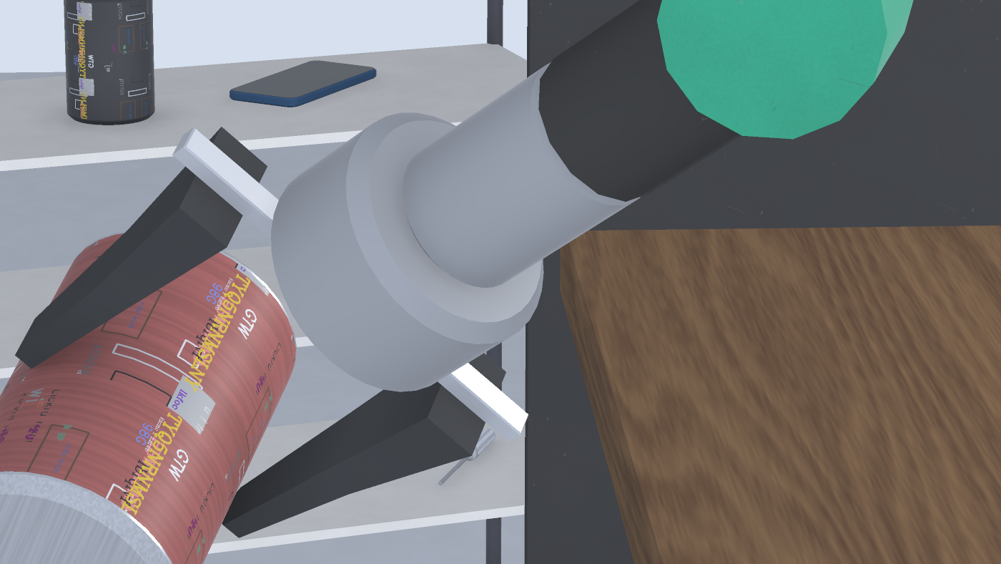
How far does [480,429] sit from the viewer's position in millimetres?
1023

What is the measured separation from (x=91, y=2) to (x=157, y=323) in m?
2.028

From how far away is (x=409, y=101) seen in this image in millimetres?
3186

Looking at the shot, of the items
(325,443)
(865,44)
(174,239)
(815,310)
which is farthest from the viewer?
(815,310)

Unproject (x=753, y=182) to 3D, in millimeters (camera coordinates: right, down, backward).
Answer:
(117, -46, -1709)

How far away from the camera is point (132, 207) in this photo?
16.184 feet

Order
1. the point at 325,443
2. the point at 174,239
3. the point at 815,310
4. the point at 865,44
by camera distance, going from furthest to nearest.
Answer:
the point at 815,310 > the point at 325,443 > the point at 174,239 > the point at 865,44

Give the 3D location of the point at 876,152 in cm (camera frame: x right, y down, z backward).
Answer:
(17.3, -6.0, -170.8)

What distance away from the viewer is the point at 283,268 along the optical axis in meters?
0.979

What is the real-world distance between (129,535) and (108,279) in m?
0.071

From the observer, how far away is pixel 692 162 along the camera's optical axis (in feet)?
3.032

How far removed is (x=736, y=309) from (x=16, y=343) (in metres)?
1.641

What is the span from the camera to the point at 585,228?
0.949 m

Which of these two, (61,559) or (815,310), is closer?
(61,559)

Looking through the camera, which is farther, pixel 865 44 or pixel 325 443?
pixel 325 443

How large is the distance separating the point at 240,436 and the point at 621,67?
218 mm

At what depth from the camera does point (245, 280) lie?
1.090 metres

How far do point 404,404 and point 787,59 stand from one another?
0.207 m

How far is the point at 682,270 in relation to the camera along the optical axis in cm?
158.3

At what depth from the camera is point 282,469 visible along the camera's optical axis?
107.6cm

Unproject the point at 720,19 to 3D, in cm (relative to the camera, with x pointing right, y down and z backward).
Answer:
(5.2, -6.2, -87.1)

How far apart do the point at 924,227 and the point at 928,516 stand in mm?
391
